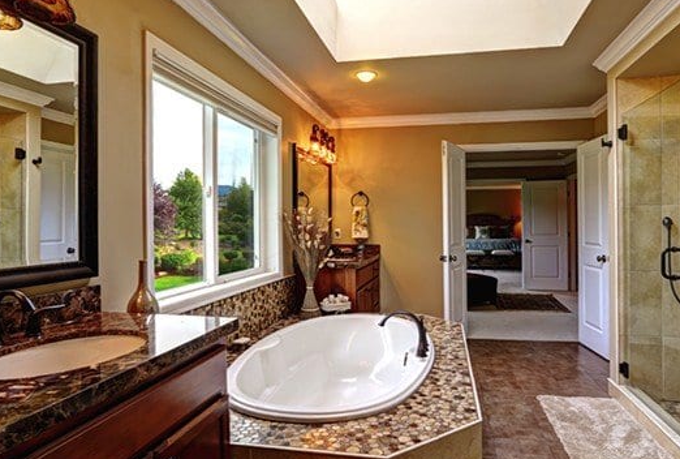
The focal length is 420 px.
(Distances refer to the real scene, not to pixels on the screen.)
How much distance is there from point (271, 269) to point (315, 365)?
80 cm

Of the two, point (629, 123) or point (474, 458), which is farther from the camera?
point (629, 123)

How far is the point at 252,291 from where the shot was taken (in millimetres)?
2676

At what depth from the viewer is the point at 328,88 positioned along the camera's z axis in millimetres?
3413

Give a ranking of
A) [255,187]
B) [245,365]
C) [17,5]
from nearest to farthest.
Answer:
1. [17,5]
2. [245,365]
3. [255,187]

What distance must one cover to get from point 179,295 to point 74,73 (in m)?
1.08

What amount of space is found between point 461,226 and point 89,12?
138 inches

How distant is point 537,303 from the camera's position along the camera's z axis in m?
5.91

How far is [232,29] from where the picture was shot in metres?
2.34

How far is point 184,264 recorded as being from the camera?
7.50 ft

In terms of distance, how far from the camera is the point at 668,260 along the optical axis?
2664 millimetres

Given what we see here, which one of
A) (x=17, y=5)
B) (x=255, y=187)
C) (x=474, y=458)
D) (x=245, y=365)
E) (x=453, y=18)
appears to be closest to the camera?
(x=17, y=5)

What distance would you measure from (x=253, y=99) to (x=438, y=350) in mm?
1935

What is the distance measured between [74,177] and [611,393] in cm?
330

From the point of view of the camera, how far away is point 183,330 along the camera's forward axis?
121 centimetres

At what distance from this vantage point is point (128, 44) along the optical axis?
5.57 feet

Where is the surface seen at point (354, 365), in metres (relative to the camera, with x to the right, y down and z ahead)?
(0.11, 0.93, 2.88)

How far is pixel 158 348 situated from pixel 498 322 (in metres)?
4.58

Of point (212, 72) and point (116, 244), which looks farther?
point (212, 72)

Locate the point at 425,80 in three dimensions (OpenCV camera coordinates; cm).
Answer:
(67, -116, 317)

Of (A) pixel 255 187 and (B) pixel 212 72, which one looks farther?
(A) pixel 255 187

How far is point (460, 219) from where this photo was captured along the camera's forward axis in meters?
4.18

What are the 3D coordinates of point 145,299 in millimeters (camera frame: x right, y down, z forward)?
(-717, 256, 1602)
